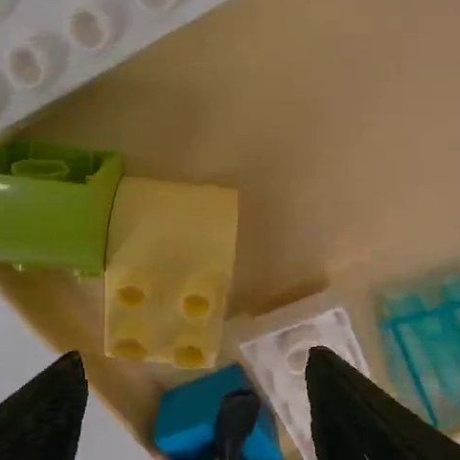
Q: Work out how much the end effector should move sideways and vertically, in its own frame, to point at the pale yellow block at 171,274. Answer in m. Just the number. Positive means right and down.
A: -0.007, -0.022
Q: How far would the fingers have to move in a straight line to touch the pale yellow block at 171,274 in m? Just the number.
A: 0.025
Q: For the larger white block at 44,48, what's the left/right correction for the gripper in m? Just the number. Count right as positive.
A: -0.035
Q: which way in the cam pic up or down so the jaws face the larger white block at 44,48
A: up
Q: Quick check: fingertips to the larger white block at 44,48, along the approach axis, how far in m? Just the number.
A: 0.025
